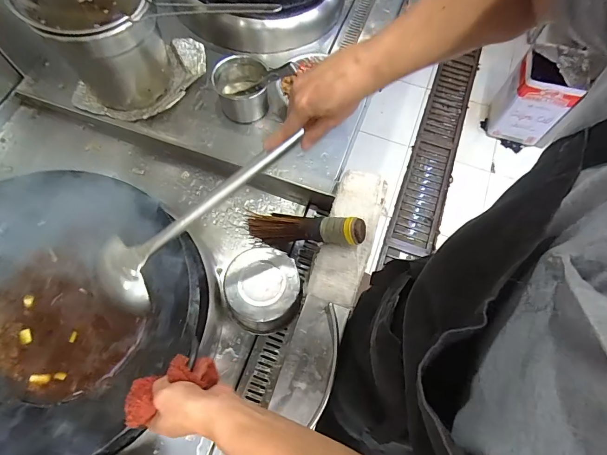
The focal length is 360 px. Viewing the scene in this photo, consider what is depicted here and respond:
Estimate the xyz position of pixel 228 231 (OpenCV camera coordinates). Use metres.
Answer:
(-0.167, 0.009, 0.789)

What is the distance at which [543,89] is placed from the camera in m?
1.526

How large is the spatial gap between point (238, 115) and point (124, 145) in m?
0.285

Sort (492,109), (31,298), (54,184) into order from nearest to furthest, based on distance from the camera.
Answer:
1. (54,184)
2. (31,298)
3. (492,109)

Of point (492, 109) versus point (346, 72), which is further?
point (492, 109)

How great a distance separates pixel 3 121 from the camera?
33.70 inches

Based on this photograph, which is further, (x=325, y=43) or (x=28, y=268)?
(x=325, y=43)

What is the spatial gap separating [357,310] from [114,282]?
0.434 m

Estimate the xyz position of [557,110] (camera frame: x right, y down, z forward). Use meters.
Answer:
(1.123, -0.516, 1.569)

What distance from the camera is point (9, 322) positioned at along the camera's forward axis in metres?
0.577

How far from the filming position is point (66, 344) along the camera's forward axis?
57.4 cm

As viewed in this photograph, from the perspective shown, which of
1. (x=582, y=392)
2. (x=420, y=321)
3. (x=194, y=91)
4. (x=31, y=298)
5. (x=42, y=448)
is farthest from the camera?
(x=194, y=91)

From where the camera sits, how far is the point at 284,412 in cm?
58.6

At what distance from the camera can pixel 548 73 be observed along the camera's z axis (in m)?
1.519

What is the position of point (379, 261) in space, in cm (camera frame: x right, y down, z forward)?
(33.0, 14.8, 153.9)

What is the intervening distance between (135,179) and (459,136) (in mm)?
1615

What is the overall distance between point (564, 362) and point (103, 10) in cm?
83.3

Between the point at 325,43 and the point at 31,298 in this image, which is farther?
the point at 325,43

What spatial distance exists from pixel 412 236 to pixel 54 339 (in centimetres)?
134.9

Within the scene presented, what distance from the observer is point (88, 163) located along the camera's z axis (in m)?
0.829

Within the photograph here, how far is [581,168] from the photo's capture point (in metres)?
0.217

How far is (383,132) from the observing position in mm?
1765

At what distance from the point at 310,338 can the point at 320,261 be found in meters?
0.139
